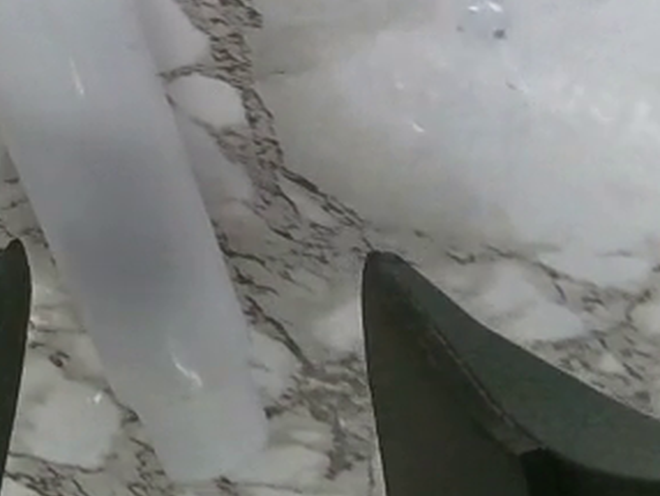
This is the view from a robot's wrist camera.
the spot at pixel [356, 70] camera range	19.8 cm
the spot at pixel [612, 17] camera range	20.5 cm
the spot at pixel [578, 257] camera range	21.9 cm
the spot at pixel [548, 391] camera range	9.2 cm
